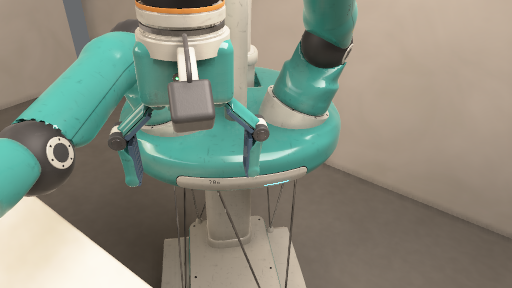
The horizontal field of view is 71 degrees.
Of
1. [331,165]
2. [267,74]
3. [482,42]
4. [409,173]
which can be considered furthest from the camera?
[331,165]

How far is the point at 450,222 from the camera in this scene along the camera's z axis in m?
1.75

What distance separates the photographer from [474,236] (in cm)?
168.0

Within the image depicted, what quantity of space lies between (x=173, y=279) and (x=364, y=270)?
0.79 m

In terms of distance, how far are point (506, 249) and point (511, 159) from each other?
42.5 cm

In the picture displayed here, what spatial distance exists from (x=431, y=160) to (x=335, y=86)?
1201 mm

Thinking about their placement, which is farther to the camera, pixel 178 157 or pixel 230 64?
pixel 178 157

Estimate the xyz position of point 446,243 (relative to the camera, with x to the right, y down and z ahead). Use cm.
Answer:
(87.5, 45.7, 163.9)

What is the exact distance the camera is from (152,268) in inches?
58.25

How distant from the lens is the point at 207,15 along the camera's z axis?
23.9cm

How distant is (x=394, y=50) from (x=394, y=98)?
23.0 centimetres

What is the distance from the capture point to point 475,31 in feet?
4.60

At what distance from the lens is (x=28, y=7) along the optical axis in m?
2.49

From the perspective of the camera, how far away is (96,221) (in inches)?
66.54

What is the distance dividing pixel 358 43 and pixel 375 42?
81mm

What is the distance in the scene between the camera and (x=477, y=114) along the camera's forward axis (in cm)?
152.9

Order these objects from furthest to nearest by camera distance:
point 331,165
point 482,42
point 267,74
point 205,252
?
point 331,165 → point 482,42 → point 205,252 → point 267,74

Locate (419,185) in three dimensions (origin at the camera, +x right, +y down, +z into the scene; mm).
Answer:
(840, 213, 1833)

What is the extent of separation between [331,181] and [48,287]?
1.60 meters

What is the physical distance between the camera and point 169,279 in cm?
126.1

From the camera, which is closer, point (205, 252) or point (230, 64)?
point (230, 64)

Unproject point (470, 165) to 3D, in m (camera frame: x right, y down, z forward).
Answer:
(0.986, 0.099, 1.639)

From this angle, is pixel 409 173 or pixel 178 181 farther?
pixel 409 173
